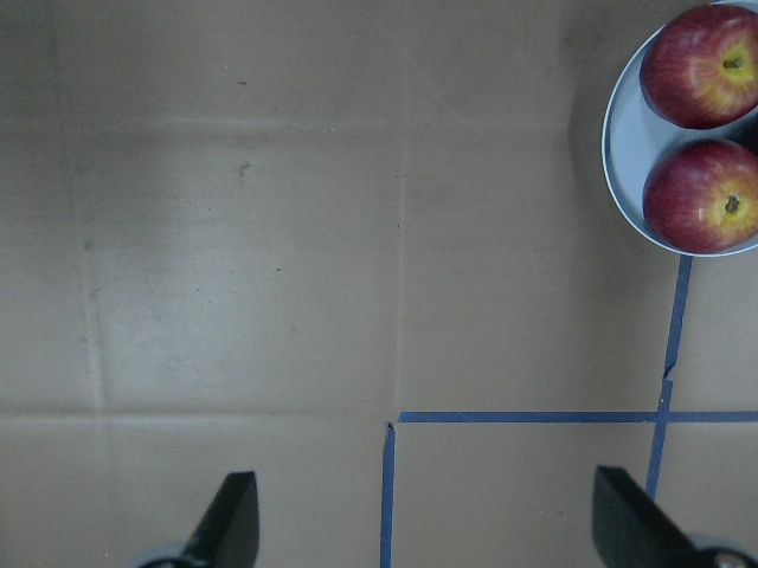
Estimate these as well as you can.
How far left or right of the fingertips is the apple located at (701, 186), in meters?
0.199 meters right
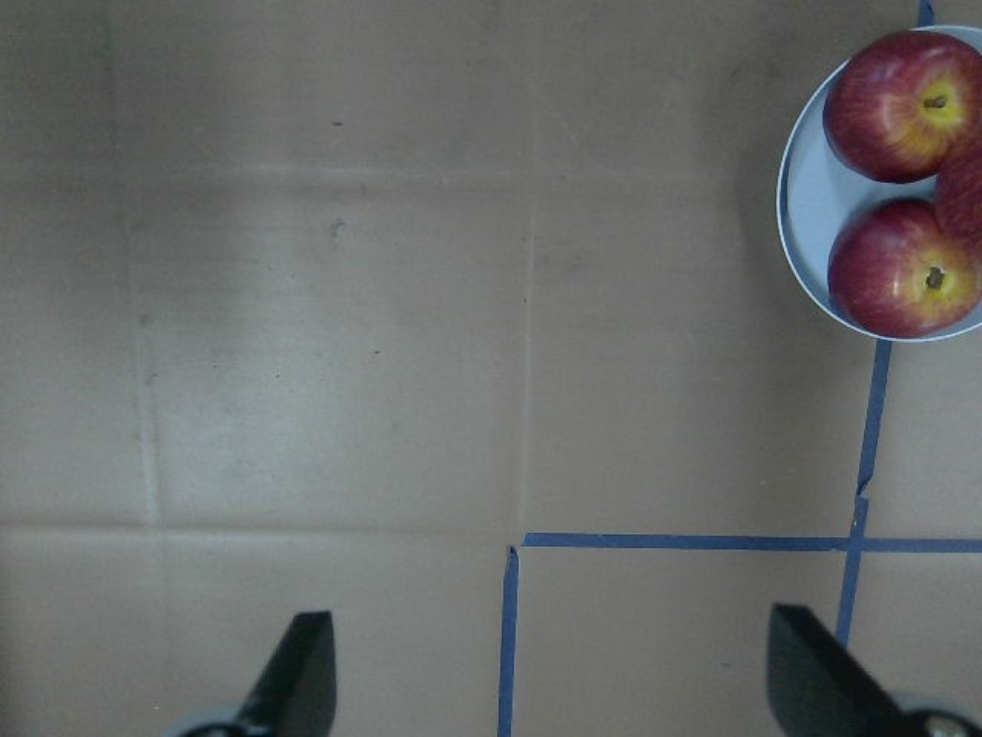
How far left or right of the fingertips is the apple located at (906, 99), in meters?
0.197 meters right
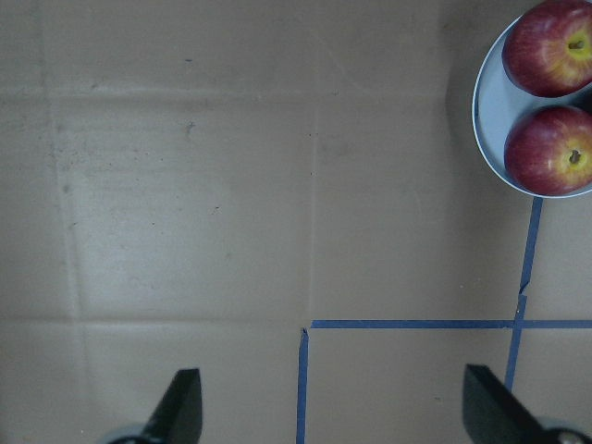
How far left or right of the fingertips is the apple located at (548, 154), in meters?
0.198 meters right
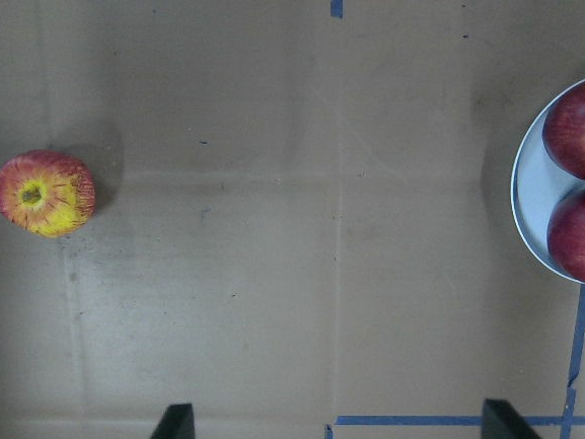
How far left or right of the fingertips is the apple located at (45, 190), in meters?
0.212 meters left
